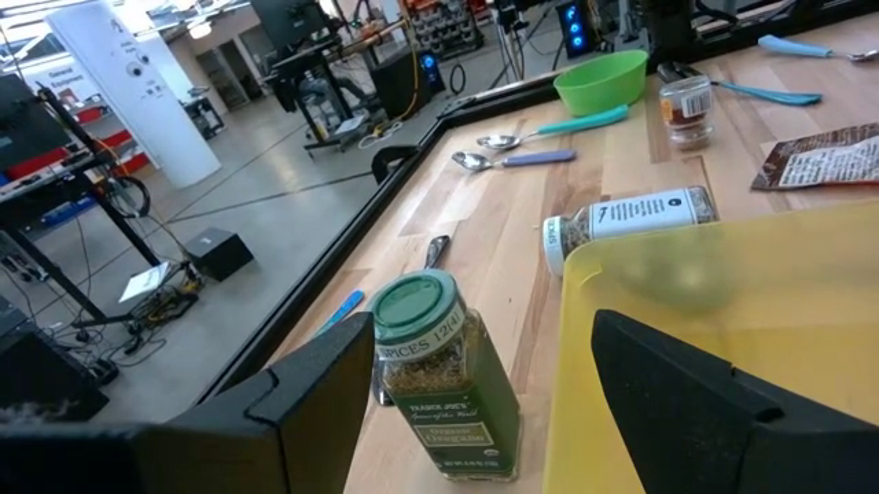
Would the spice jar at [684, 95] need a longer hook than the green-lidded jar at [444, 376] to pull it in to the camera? yes
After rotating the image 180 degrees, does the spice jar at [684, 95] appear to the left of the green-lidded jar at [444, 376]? yes
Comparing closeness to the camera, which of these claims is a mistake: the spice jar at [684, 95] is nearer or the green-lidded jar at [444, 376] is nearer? the spice jar is nearer
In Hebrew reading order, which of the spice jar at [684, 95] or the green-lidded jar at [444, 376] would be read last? the green-lidded jar
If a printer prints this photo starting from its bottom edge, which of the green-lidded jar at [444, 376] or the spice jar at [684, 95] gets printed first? the green-lidded jar
